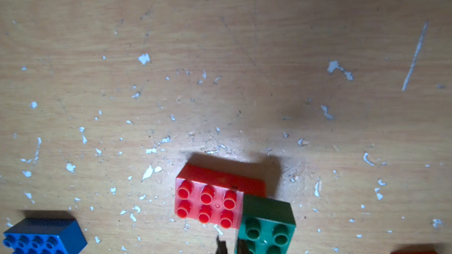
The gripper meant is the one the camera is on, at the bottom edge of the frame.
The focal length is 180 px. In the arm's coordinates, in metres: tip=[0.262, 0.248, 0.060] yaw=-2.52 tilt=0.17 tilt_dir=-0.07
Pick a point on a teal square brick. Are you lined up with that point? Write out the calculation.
Teal square brick: at (267, 227)
Going straight down, the gripper lands at: (234, 216)
Gap right in the image ≈ 0.020 m
Gap up in the image ≈ 0.007 m (as if seen from straight overhead; perspective puts the point's pixel below the landing spot)
Image right, in the arm's axes = (cos(yaw), sin(yaw)) = (cos(-2.52), sin(-2.52)) = (-0.813, -0.582)
Image up, in the arm's axes = (-sin(yaw), cos(yaw)) = (0.582, -0.813)
Move = gap right × image right + gap up × image up = 0.020 × (-0.813, -0.582) + 0.007 × (0.582, -0.813) = (-0.012, -0.017) m
New position = tip + move = (0.262, 0.248) + (-0.012, -0.017) = (0.250, 0.231) m
Length of the move = √((-0.012)² + (-0.017)²) = 0.021 m
Lined up (within 0.02 m)? 0.021 ≥ 0.02, so no
